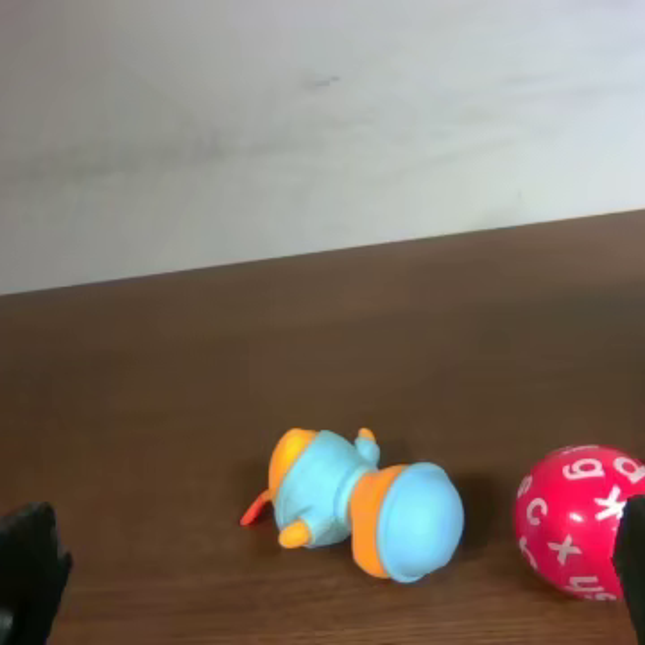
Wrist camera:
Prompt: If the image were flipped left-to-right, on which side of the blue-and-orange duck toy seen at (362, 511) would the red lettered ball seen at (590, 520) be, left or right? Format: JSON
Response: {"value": "left"}

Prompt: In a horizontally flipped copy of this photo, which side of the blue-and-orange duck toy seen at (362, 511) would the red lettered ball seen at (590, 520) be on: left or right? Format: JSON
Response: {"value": "left"}

